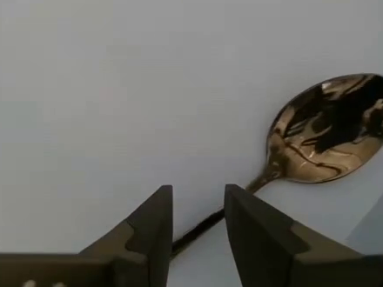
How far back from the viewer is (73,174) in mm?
133

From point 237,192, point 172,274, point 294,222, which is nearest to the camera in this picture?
point 294,222

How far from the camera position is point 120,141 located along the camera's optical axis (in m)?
0.134

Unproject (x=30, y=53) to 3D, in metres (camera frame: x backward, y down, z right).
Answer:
(-0.146, -0.049, -0.087)

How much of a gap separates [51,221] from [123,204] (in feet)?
0.121

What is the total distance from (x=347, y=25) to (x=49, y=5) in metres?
0.153

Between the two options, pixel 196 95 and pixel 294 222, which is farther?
pixel 196 95

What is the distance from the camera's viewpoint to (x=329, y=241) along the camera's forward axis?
6.5 cm

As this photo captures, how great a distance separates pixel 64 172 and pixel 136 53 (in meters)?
0.070

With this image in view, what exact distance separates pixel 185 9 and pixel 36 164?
108mm

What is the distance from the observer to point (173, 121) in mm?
135

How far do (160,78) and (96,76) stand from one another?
1.32 inches

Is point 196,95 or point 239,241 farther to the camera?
point 196,95

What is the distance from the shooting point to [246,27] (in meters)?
0.140

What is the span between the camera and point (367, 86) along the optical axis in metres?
0.125

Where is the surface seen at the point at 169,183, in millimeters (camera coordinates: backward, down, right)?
(-129, 18, -11)

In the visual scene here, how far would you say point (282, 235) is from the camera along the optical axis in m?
0.066

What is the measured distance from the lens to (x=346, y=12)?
13.7cm

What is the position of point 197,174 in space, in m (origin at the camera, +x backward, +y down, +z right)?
(-0.129, 0.014, 0.002)

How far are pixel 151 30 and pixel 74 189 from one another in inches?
3.50

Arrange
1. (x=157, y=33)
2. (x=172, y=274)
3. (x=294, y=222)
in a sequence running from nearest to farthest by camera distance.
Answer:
(x=294, y=222) < (x=172, y=274) < (x=157, y=33)

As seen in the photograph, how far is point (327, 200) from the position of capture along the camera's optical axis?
0.409 feet
